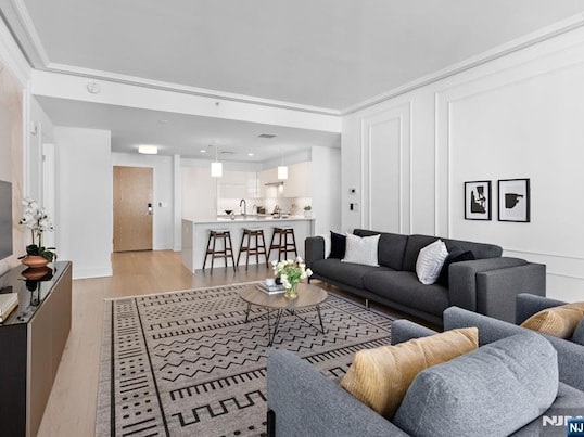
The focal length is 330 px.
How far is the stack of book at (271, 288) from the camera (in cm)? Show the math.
Edge pixels: (255, 287), (284, 291)
Real size ≈ 27.7 cm
Apparent size = √((284 − 255)² + (291 − 287)²) = 29 px
Depth = focal length × real size / apparent size = 330 × 27.7 / 29 = 315.2 cm
